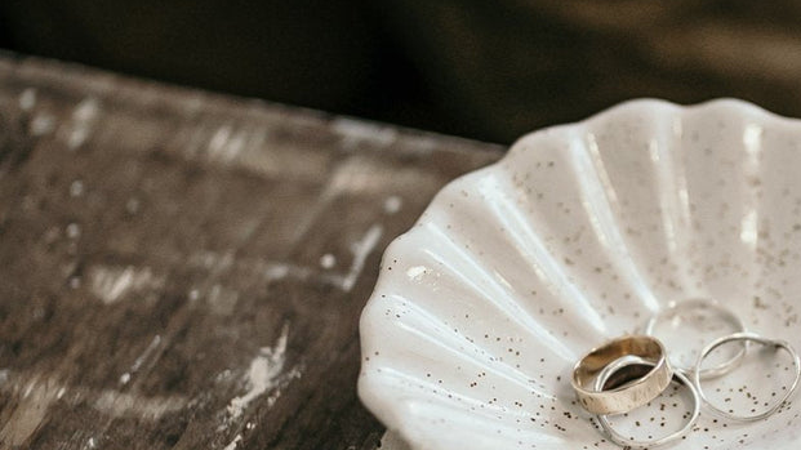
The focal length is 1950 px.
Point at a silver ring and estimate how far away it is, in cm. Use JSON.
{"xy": [747, 341], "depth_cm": 36.8}
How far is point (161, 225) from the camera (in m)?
0.411
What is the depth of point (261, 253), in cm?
40.3
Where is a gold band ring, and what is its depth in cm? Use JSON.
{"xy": [623, 392], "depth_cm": 34.7}
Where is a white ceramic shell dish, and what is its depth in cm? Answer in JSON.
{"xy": [619, 267], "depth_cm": 38.0}
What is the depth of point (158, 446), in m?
0.361
